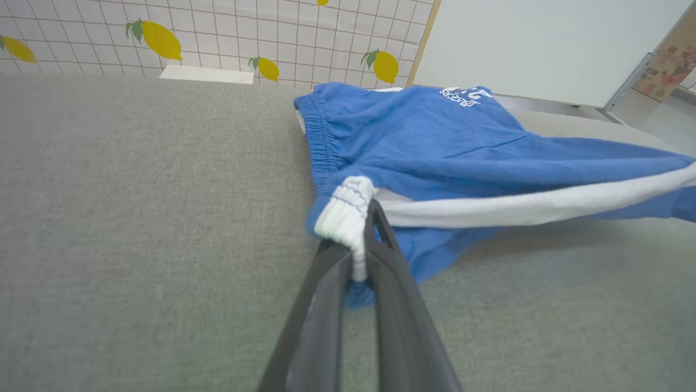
From the camera, how far is the waistband @ (x=319, y=130) in mm? Format: JSON Answer: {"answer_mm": 197}
The tiled wall @ (x=212, y=27) — depth in mm? Format: JSON Answer: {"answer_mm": 661}
What's the range from the camera to point (x=287, y=270) in mm? Format: JSON Answer: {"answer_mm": 154}
How much farther off is point (x=174, y=64) than point (x=528, y=255) in mm? Format: JSON Answer: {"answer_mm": 512}
Point (x=194, y=187) closer than 100 millimetres to the lens? Format: JSON Answer: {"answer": false}
